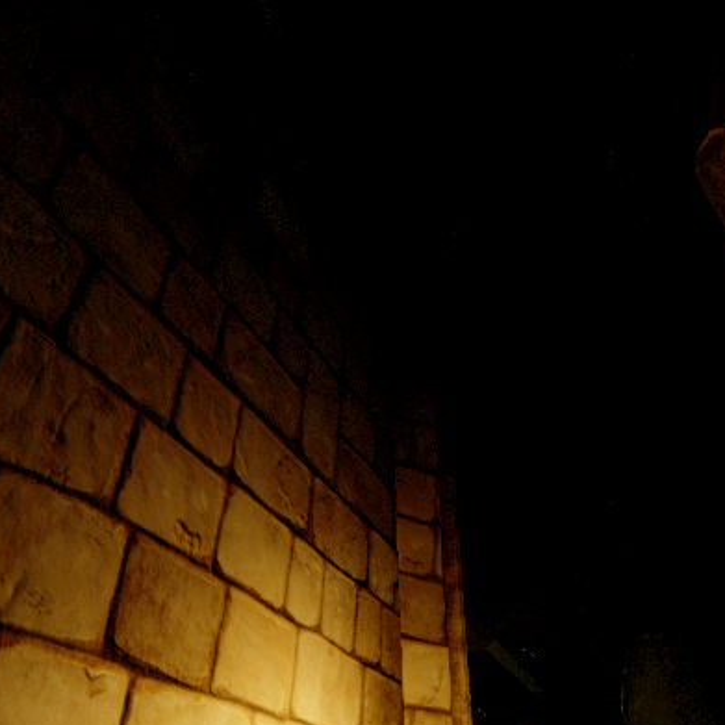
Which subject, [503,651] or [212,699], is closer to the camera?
[212,699]

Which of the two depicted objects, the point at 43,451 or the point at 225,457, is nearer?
the point at 43,451

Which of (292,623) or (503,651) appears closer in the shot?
(292,623)

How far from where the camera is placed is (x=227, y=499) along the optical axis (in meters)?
1.93

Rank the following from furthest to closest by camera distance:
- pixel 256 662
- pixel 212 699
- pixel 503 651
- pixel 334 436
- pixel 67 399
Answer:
pixel 503 651 > pixel 334 436 > pixel 256 662 > pixel 212 699 > pixel 67 399

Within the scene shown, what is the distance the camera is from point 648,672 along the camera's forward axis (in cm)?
581

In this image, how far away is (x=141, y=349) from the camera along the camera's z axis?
5.84ft

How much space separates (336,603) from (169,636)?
1.02 metres

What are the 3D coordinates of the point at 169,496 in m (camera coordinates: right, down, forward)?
(-0.57, 0.40, 1.69)

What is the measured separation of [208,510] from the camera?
1.82m

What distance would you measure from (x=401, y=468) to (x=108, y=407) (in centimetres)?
223

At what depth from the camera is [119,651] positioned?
136 centimetres

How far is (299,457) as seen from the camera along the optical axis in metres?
2.47

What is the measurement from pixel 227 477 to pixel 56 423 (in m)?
0.67

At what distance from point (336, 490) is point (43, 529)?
1.57 m

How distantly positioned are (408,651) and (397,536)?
620 mm

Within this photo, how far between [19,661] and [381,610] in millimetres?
1916

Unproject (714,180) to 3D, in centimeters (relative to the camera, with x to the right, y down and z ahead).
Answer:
(128, -64, 234)

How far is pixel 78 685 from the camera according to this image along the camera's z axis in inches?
48.6

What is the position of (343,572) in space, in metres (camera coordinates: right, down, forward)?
(-0.09, 0.95, 2.54)

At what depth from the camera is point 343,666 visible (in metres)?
2.31

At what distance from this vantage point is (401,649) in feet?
9.41

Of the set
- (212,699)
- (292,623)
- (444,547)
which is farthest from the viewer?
(444,547)
